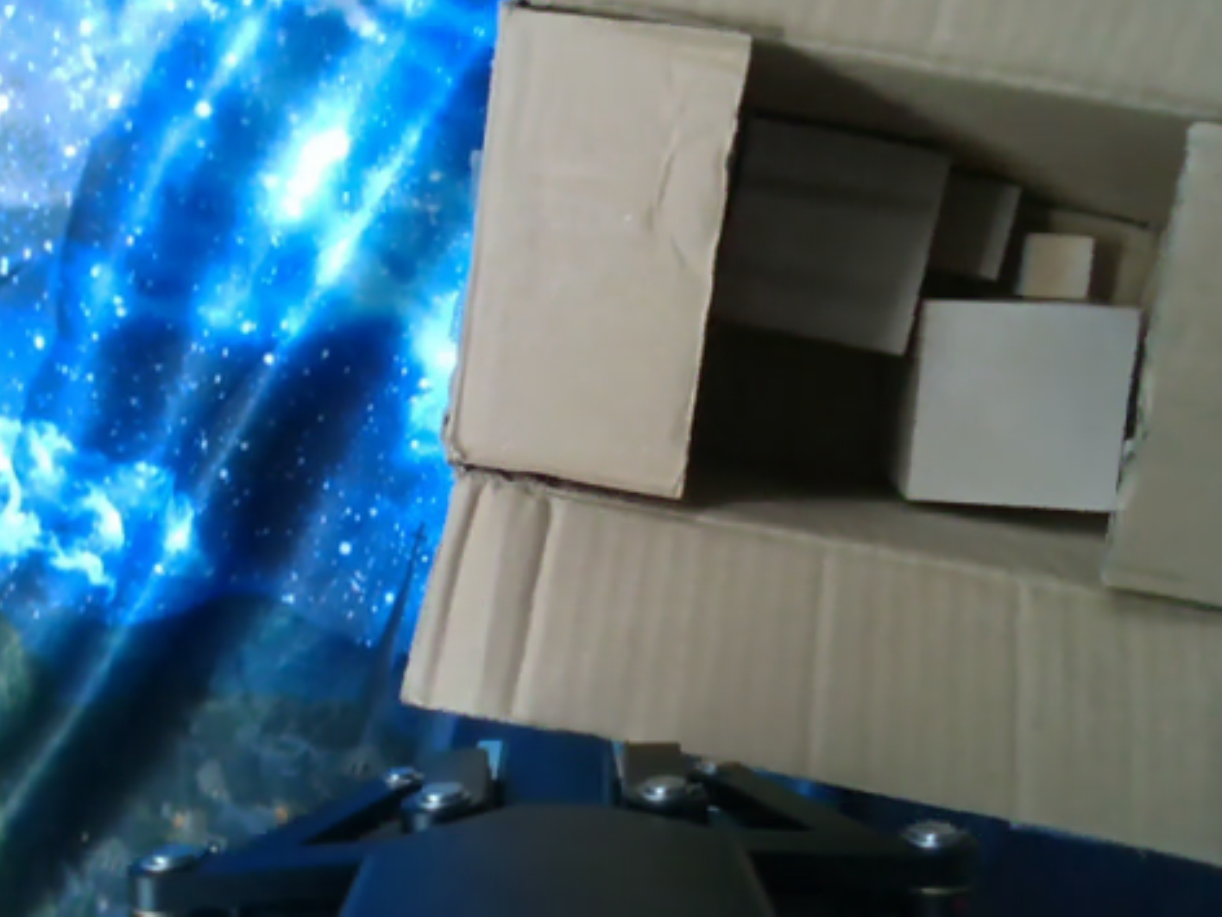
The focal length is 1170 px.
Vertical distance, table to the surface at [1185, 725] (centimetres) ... 14.1
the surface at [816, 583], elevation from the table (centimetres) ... 14.3
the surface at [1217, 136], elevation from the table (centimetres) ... 13.8
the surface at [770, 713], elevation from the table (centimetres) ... 14.8
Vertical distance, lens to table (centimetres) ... 40.7
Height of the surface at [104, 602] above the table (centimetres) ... 0.0
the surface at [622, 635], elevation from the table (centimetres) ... 14.9
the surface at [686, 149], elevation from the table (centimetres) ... 13.9
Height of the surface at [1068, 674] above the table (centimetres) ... 14.2
